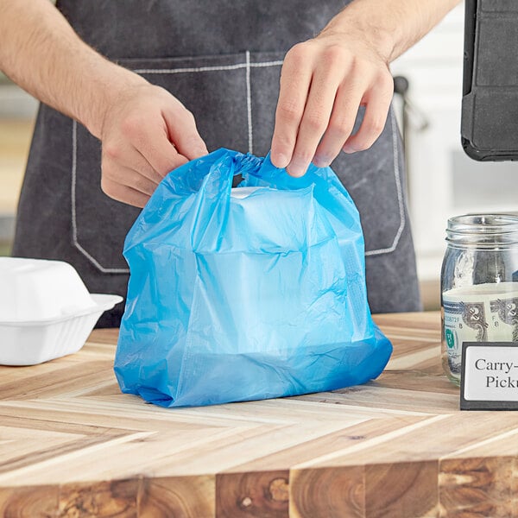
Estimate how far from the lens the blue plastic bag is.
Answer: Roughly 1.27 m.
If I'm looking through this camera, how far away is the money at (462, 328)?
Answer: Roughly 1.28 m.
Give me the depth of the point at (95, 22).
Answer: Roughly 1.73 m.
